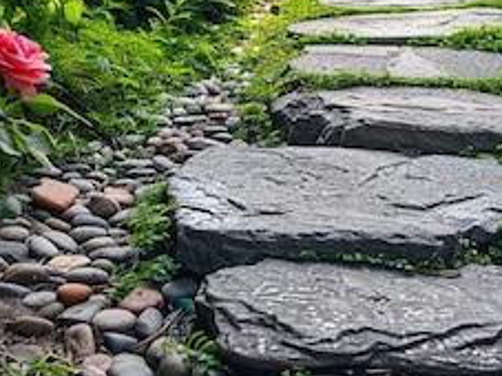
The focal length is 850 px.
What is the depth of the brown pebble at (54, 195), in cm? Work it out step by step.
Endpoints: (34, 185), (73, 204)
Real size ≈ 10.3 cm
Size in pixels = √((73 - 34)² + (204 - 185)²) = 43 px
Depth = focal length × real size / size in pixels = 850 × 10.3 / 43 = 203.6 cm
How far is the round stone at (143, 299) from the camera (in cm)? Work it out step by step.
Endpoints: (118, 305), (160, 292)
Real size ≈ 8.3 cm
Size in pixels = √((160 - 118)² + (305 - 292)²) = 44 px
Depth = focal length × real size / size in pixels = 850 × 8.3 / 44 = 160.3 cm
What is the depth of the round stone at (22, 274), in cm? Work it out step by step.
Endpoints: (3, 272), (48, 279)
Real size ≈ 8.9 cm
Size in pixels = √((48 - 3)² + (279 - 272)²) = 46 px
Depth = focal length × real size / size in pixels = 850 × 8.9 / 46 = 164.5 cm
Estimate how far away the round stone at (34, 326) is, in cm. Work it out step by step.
Endpoints: (6, 326), (55, 326)
Real size ≈ 8.4 cm
Size in pixels = 55 - 6 = 49 px
Depth = focal length × real size / size in pixels = 850 × 8.4 / 49 = 145.7 cm
